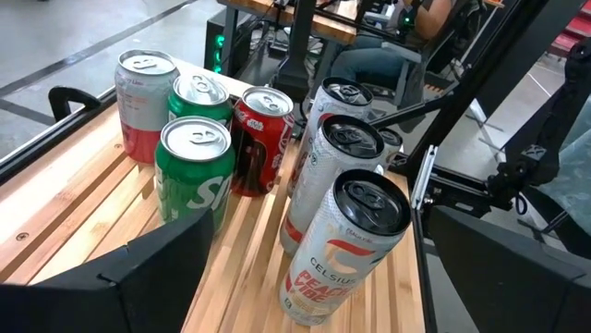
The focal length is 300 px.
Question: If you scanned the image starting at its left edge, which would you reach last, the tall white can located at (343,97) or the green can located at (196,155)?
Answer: the tall white can

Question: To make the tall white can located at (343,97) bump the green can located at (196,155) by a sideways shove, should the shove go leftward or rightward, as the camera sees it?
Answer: leftward

